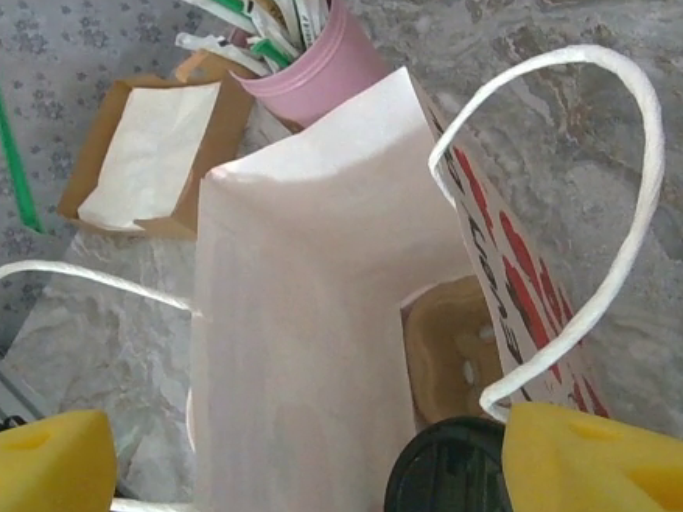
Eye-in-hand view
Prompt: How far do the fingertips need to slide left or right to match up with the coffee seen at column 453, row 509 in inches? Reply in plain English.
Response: Looks like 2.8 in to the right.

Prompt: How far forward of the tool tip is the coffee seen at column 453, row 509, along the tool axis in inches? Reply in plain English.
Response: 4.9 in from the fingertips.

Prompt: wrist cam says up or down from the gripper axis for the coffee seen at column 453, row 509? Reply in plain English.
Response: Looks like down.

